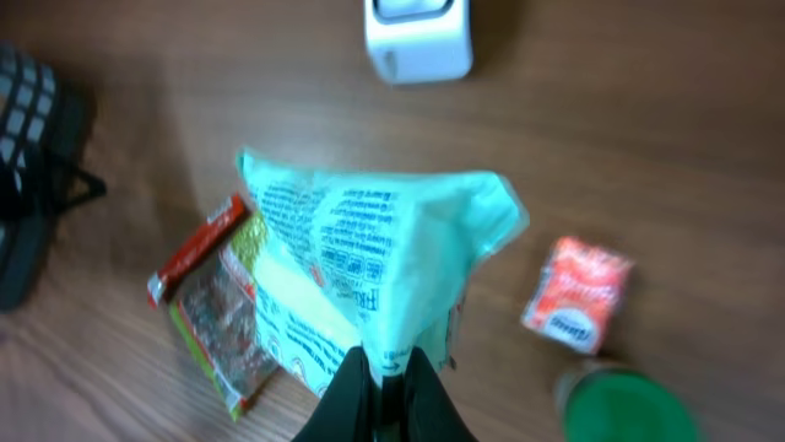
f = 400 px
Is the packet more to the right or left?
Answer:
right
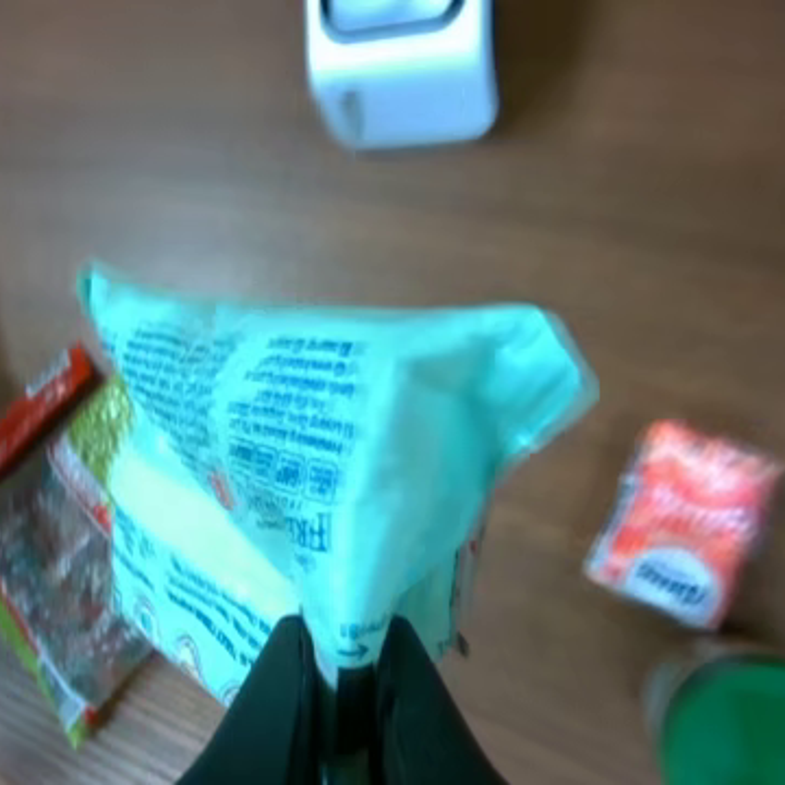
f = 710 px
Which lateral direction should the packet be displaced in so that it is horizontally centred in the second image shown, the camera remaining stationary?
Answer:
left
